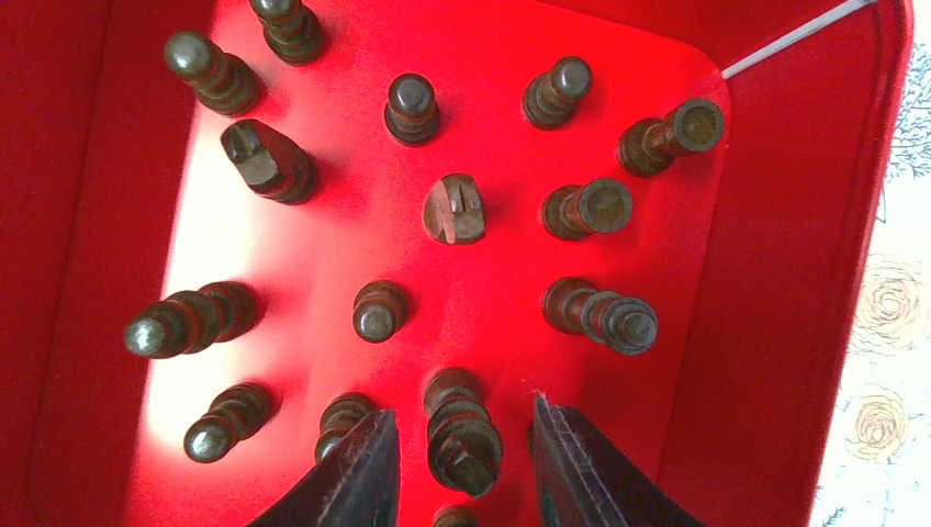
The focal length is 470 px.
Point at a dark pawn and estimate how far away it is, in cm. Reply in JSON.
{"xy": [214, 71], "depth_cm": 11.1}
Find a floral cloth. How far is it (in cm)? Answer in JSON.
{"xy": [874, 485], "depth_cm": 16.3}
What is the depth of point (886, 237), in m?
0.159
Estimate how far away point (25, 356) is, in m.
0.121
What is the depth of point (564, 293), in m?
0.133
